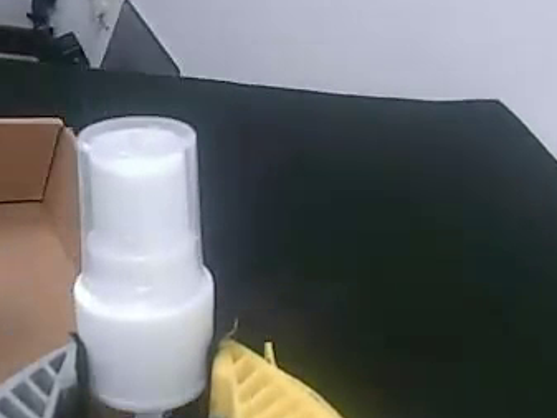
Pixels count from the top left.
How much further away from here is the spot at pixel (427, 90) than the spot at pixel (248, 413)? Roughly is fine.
0.79 m
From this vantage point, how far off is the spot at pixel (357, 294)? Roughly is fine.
0.46 m
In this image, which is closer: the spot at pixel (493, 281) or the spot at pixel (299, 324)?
the spot at pixel (299, 324)
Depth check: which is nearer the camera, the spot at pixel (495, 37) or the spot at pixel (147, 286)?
the spot at pixel (147, 286)
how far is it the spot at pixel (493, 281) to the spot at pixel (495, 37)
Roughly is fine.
0.38 m
